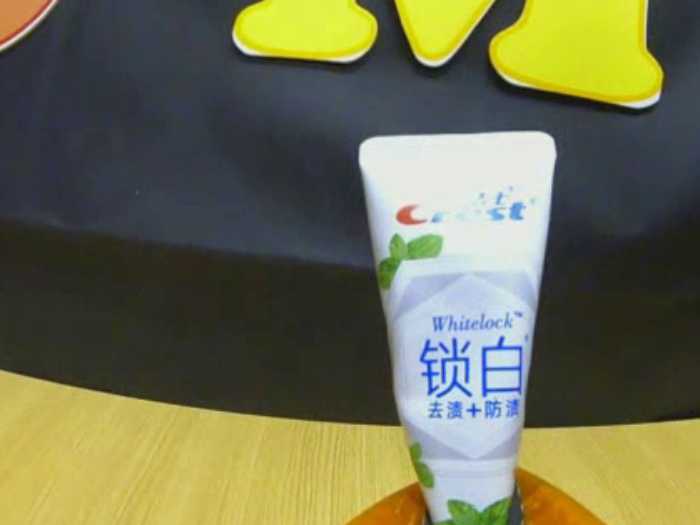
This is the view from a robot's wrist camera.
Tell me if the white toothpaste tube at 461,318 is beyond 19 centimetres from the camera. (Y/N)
N
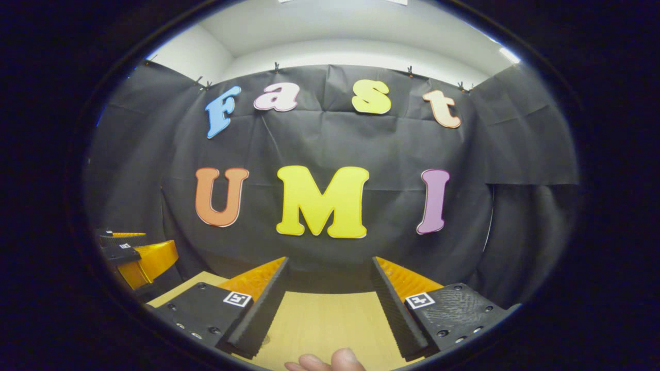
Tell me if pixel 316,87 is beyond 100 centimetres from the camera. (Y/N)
N
